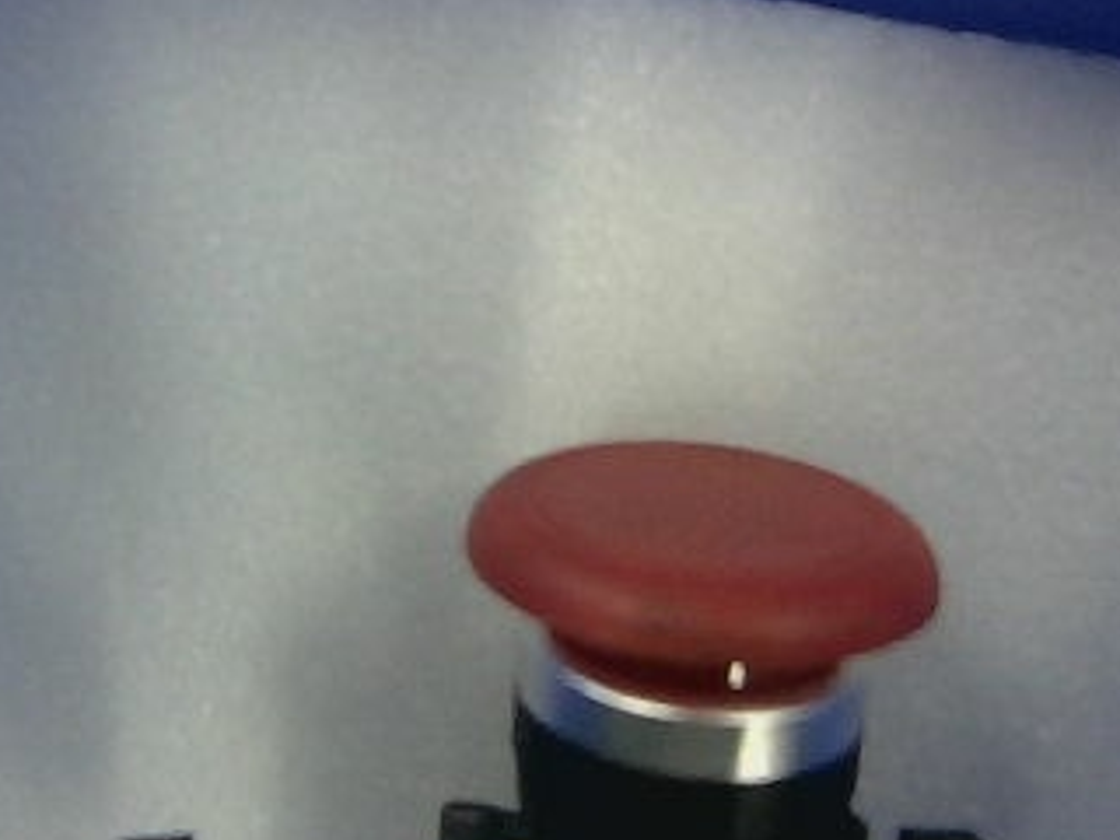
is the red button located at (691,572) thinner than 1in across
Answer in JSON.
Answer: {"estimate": false}
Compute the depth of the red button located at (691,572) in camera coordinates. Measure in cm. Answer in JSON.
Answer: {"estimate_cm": 13.1}
